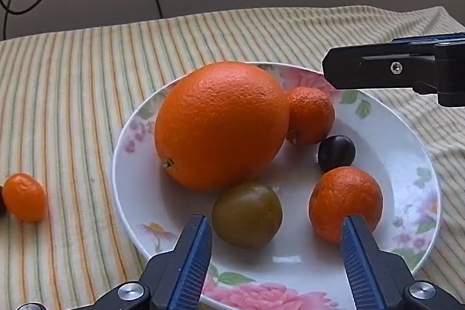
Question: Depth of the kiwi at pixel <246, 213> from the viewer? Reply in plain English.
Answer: 16.0cm.

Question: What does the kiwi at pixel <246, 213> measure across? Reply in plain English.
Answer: About 3.3cm, judging by the image.

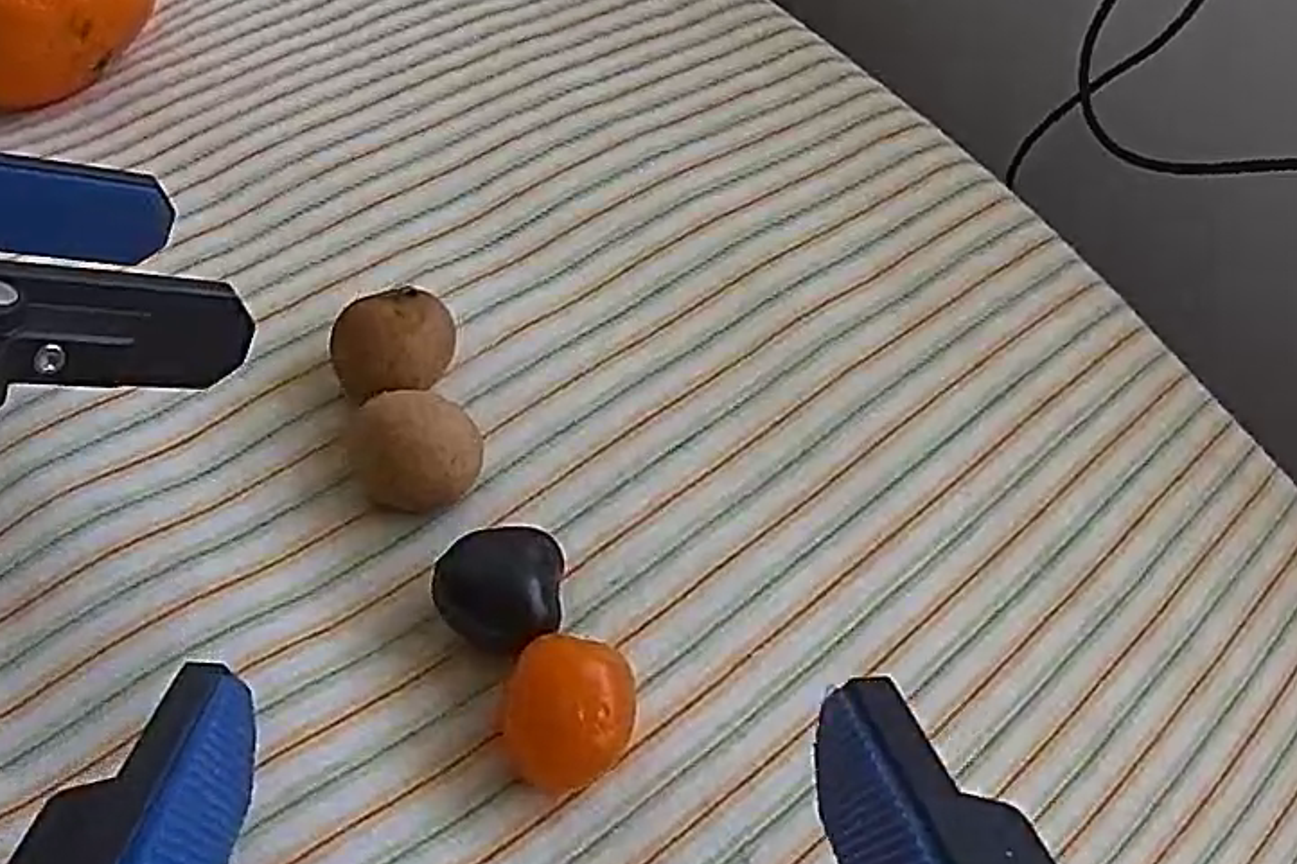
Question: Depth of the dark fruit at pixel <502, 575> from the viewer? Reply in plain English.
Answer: 20.2cm.

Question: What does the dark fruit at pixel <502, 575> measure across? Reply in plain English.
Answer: About 2.4cm, judging by the image.

